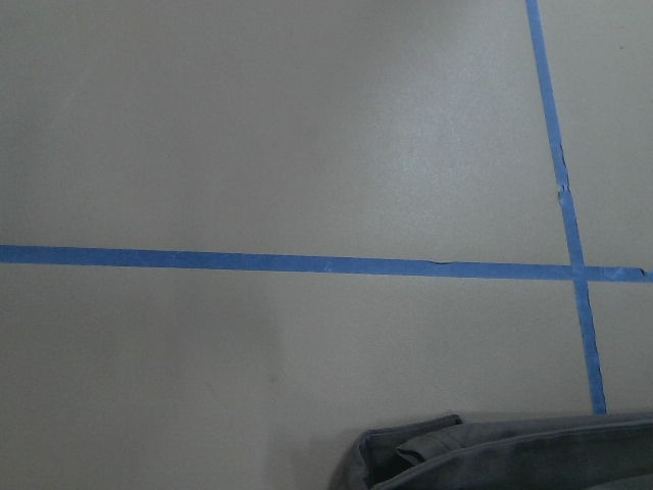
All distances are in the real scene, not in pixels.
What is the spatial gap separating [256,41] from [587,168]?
24.8 centimetres

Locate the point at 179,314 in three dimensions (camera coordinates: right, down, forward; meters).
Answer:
(-0.083, 0.038, 0.266)

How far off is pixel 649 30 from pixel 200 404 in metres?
0.442

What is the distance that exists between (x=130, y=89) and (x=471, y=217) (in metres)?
0.235

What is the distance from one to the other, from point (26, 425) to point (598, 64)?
448 mm

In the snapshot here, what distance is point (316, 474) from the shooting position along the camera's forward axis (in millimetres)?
254

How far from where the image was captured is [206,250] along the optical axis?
279mm

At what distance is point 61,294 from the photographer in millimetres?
260

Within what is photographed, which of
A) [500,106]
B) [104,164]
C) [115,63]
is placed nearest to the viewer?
[104,164]

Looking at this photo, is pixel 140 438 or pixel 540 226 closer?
pixel 140 438

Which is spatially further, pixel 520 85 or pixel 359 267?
pixel 520 85

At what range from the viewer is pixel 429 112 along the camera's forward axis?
328 millimetres

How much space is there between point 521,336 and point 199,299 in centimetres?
19.6

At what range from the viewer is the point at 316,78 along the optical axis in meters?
0.324

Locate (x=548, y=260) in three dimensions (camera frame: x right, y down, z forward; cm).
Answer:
(14.5, 0.9, 31.0)

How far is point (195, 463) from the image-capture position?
24.7cm

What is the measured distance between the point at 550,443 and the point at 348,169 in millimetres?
201

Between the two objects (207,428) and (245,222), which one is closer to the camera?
(207,428)

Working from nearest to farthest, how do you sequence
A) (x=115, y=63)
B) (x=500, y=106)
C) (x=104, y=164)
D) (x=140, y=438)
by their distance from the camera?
(x=140, y=438), (x=104, y=164), (x=115, y=63), (x=500, y=106)

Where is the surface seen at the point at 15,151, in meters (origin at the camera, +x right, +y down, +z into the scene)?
(-0.184, -0.057, 0.279)

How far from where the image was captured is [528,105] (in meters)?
0.344

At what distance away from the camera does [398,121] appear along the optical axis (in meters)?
0.322

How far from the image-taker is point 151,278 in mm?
270
